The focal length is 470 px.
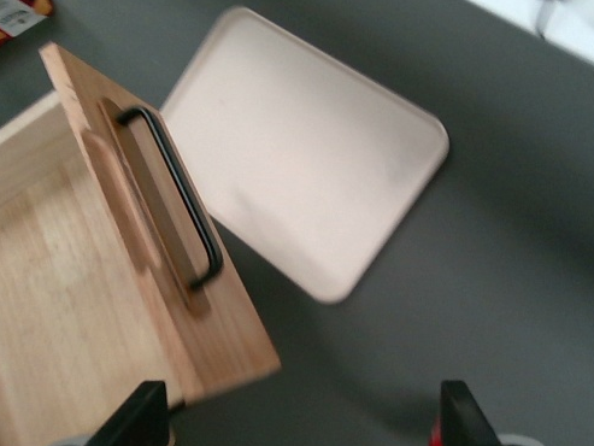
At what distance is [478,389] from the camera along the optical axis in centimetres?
52.2

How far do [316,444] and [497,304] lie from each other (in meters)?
0.284

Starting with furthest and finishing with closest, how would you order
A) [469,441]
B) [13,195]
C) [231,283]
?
[13,195] > [231,283] > [469,441]

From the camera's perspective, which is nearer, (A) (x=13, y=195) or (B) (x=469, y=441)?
(B) (x=469, y=441)

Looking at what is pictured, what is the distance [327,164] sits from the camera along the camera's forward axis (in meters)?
0.611

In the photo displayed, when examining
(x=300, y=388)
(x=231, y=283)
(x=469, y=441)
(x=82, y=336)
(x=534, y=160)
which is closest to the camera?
(x=469, y=441)

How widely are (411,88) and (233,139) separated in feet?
0.827

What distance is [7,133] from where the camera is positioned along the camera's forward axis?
394 millimetres

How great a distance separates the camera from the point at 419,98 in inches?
22.81

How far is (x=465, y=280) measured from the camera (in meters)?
0.540

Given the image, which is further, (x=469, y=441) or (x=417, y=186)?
(x=417, y=186)

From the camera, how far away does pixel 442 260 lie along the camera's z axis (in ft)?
1.806

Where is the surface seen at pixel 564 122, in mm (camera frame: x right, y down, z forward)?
(312, -118, 521)

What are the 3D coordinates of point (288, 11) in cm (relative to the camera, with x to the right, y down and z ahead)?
(-1.1, -29.6, 65.2)

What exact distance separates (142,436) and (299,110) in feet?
1.800

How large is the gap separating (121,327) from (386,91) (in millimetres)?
416

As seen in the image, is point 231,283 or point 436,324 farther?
point 436,324

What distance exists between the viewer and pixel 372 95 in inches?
23.61

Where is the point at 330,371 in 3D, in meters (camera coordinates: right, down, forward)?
(0.043, 0.189, 0.583)

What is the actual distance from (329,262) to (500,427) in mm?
278

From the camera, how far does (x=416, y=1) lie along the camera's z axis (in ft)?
1.950

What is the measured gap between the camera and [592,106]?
1.682 feet

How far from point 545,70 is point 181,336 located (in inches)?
20.29
